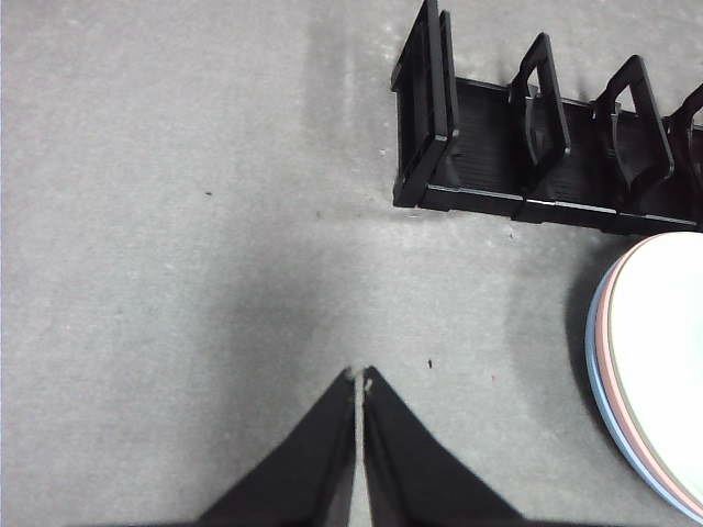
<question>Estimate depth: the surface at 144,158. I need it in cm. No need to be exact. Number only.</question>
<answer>33</answer>
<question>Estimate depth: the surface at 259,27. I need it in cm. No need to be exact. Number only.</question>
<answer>40</answer>
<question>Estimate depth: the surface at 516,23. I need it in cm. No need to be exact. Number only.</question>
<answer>48</answer>
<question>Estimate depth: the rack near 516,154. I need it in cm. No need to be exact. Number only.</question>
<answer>40</answer>
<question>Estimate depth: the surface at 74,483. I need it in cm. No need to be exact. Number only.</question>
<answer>25</answer>
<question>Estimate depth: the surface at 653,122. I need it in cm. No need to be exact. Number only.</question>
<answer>35</answer>
